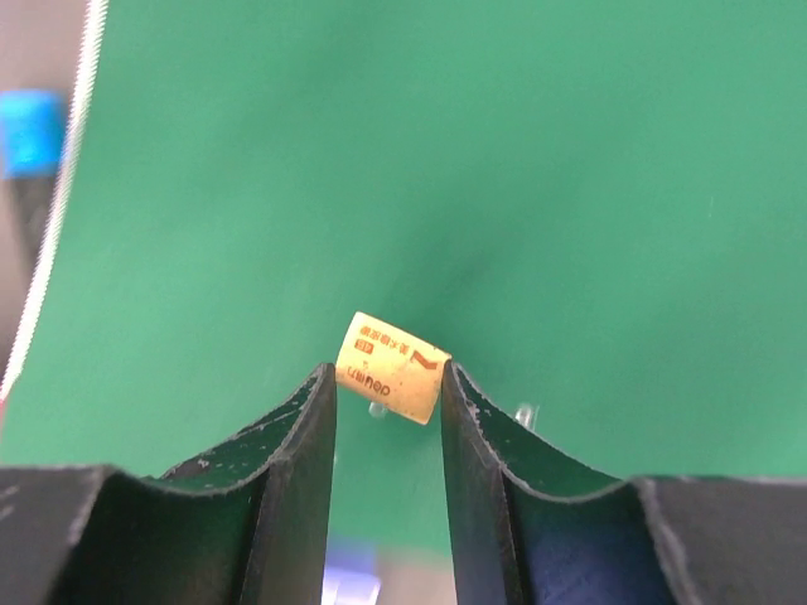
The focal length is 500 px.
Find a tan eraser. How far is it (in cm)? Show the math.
Pixel: (394, 368)
Edge pixels: (343, 343), (439, 391)
Size in the image = sqrt((439 - 343)^2 + (391 - 343)^2) = 107 px
Actual size ≈ 3.0 cm
Depth = focal length * actual size / size in the image = 500 * 3.0 / 107 = 14.0 cm
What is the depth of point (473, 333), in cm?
18.6
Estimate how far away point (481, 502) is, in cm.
7.9
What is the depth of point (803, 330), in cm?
19.2
